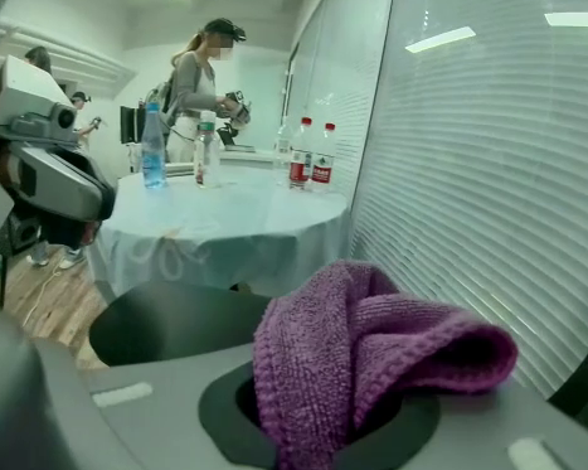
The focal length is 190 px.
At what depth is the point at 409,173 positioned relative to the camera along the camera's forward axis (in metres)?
0.450

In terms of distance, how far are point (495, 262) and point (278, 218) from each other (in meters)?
0.425

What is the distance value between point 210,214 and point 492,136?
56.4cm

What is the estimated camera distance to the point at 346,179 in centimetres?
76.2

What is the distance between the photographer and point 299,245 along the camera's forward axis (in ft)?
1.135

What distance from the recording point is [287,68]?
2.823 m

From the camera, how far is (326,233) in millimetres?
408

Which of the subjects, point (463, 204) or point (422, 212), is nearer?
point (463, 204)

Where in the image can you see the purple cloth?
(356,366)

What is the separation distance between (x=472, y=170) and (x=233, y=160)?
112.0 cm

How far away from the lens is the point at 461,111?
274 millimetres

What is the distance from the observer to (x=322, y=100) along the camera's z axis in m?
1.082

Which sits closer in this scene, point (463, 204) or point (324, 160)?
point (463, 204)

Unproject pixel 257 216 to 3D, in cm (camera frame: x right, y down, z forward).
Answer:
(-7.2, -3.7, 37.8)

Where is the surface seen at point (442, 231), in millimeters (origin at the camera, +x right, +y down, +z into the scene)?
(333, -10, 349)

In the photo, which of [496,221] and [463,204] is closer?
[496,221]

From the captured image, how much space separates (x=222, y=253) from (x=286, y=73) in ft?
12.764

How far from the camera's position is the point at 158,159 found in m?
0.461
